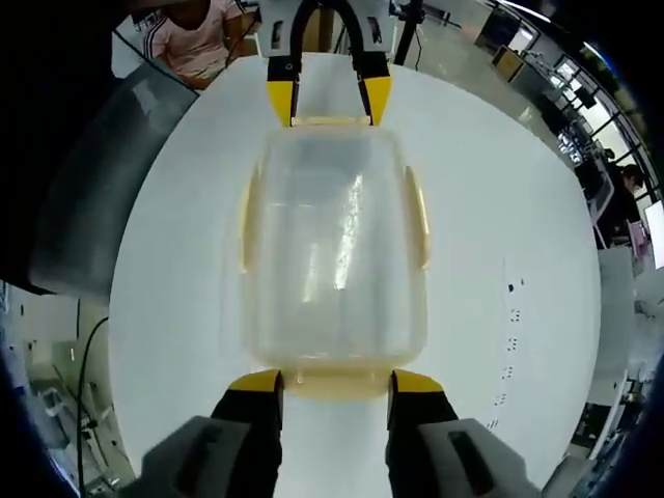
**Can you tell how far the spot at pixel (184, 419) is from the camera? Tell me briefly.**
Approximately 17.4 cm.

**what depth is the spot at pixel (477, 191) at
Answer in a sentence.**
It's roughly 26.6 cm from the lens.

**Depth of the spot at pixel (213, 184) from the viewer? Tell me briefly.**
23.7 cm, roughly.

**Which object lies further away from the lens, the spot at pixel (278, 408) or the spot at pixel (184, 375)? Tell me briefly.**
Probably the spot at pixel (184, 375).

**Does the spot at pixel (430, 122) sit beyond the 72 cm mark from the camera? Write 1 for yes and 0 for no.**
0

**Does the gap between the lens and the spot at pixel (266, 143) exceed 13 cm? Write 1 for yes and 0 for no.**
1

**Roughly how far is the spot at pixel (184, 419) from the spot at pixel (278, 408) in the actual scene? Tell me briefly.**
Close to 23.5 cm.

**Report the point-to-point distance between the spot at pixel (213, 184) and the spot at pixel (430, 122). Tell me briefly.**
Estimated: 35.4 cm.

